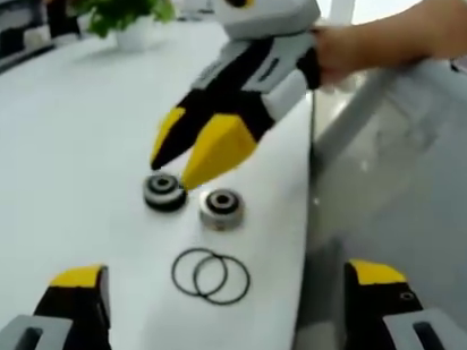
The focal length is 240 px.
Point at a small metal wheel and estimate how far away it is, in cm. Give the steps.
Pixel: (163, 193)
Edge pixels: (143, 192), (186, 192)
Size in pixels = 186 - 143 = 43 px
Physical size: about 4.1 cm
Distance from the camera = focal length * physical size / size in pixels = 240 * 4.1 / 43 = 22.9 cm
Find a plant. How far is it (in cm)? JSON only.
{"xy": [118, 1], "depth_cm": 61.3}
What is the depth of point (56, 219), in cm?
19.6
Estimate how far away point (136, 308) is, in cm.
14.2
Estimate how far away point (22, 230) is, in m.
0.175
